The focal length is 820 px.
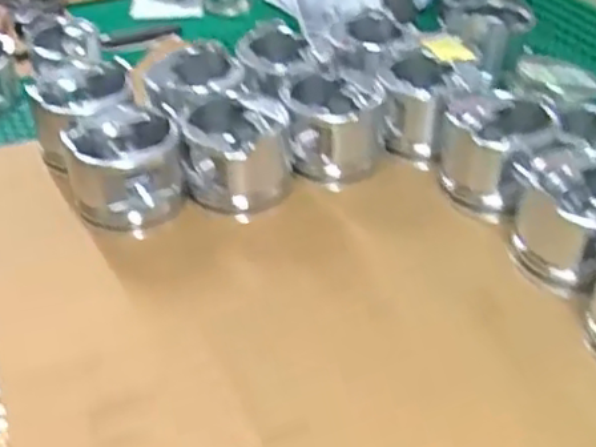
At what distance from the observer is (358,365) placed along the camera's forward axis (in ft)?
1.948

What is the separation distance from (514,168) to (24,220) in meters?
0.443

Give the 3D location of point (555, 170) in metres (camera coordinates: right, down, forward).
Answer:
(0.206, -0.042, 0.655)

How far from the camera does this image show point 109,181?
760 millimetres

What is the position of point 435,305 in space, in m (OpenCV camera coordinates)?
(0.108, 0.064, 0.645)

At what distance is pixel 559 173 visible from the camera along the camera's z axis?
65.6 cm

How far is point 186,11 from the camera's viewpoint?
4.364 ft

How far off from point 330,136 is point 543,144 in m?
0.183

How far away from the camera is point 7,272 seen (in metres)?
0.707

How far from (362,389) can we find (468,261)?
174 mm

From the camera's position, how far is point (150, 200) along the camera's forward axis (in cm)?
70.0

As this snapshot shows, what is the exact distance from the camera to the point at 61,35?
40.90 inches

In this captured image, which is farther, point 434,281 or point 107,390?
point 434,281

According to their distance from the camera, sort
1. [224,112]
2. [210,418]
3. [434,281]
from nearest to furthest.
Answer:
[210,418] → [434,281] → [224,112]

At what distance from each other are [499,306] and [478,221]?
101mm

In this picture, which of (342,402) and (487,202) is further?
(487,202)

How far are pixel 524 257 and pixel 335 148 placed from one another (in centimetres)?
19.1

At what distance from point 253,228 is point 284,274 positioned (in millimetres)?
67

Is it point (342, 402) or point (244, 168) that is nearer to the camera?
point (342, 402)

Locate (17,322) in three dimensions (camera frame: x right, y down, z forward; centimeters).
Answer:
(-22.7, 8.0, 66.5)

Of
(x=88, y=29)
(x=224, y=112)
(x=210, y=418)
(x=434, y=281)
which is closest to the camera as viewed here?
(x=210, y=418)

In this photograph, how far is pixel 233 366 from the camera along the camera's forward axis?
59.5 centimetres

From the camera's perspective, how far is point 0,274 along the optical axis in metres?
0.704
